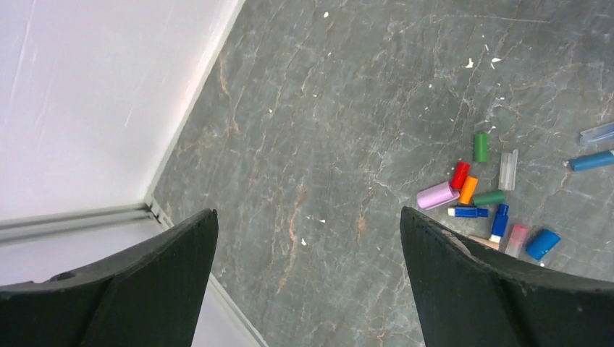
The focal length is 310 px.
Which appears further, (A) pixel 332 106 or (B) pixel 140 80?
(B) pixel 140 80

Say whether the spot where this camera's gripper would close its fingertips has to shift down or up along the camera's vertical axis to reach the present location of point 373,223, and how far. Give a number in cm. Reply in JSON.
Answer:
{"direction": "down", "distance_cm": 4.5}

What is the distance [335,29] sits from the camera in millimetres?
425

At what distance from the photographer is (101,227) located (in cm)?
59.7

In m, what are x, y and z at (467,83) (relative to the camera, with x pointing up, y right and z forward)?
(0.102, 0.174, 0.349)

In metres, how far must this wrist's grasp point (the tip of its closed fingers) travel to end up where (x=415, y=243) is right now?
0.050

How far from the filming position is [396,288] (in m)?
0.398

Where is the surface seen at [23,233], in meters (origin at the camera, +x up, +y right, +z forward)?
(-0.093, -0.458, 0.493)

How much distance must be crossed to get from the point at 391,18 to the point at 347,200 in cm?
23.9

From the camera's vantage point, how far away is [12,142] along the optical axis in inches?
16.56

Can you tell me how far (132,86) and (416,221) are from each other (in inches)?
20.19

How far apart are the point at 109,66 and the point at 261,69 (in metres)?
0.217

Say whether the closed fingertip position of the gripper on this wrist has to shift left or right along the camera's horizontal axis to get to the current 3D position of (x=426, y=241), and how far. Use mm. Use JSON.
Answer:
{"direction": "right", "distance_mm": 44}

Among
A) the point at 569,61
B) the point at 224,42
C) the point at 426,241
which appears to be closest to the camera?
the point at 426,241

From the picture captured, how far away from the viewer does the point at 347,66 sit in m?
0.418

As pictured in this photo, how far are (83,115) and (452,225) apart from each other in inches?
21.09

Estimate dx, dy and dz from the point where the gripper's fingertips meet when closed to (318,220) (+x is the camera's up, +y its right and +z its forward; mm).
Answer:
(-47, 11, 301)

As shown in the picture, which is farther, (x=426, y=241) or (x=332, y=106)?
(x=332, y=106)

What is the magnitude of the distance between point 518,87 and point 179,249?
36.3cm

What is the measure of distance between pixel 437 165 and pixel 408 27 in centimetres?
17.1

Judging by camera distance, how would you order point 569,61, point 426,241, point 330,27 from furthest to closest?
point 330,27 → point 569,61 → point 426,241

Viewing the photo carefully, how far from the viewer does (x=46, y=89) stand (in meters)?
0.408

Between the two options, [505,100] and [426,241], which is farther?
[505,100]

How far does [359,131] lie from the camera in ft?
1.359

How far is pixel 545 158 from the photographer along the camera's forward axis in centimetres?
31.7

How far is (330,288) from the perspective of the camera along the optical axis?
1.459 ft

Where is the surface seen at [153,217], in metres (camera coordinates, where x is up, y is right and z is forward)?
(-0.092, -0.341, 0.672)
